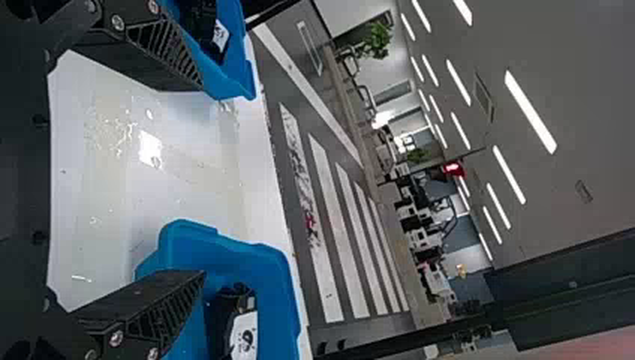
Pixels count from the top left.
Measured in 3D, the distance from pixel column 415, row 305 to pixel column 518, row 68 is 4.60m.
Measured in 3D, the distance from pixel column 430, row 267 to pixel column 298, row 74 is 6.61m.
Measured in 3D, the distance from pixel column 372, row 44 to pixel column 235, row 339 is 8.65m.
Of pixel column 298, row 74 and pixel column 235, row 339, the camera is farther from pixel column 298, row 74.
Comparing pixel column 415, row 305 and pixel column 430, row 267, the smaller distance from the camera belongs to pixel column 415, row 305.
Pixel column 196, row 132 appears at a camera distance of 0.55m.
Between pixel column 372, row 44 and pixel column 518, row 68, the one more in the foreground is pixel column 518, row 68.
